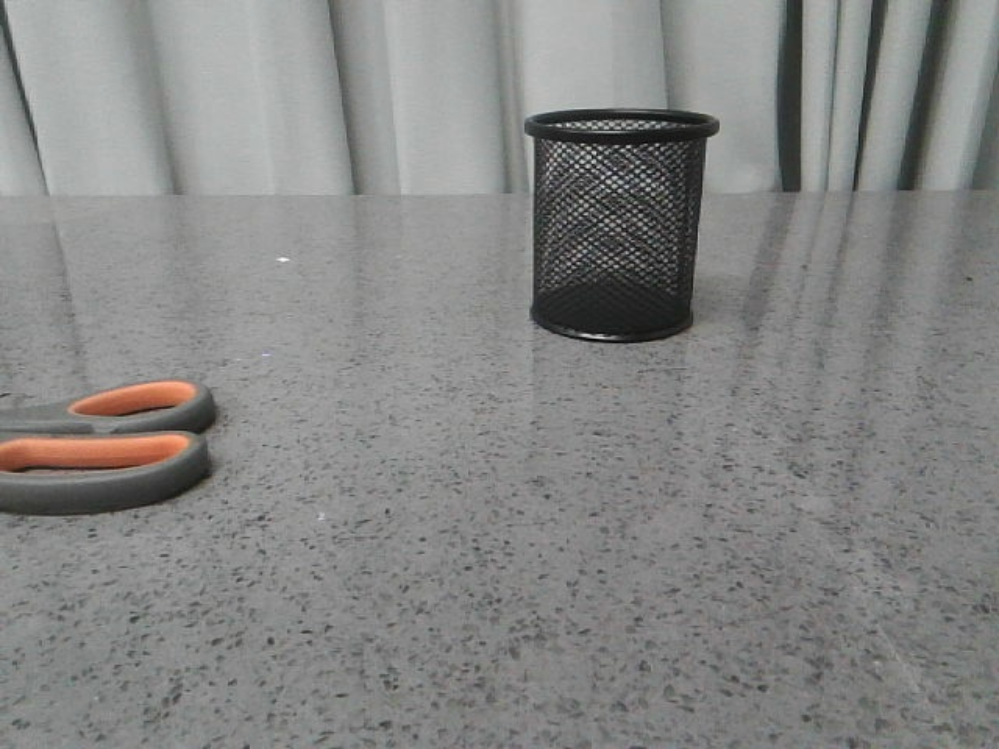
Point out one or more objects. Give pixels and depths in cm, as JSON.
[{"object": "grey pleated curtain", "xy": [100, 99], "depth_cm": 64.1}, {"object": "black wire mesh bucket", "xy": [614, 209], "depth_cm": 33.4}]
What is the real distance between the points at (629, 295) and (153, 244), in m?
0.515
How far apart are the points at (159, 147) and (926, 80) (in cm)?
70.2
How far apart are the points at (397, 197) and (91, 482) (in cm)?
52.5
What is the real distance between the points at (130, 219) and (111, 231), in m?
0.020
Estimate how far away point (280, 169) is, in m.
0.667
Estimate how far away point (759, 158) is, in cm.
70.4
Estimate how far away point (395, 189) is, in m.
0.712
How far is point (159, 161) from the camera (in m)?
0.671
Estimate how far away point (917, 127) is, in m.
0.737
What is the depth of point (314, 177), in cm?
66.9
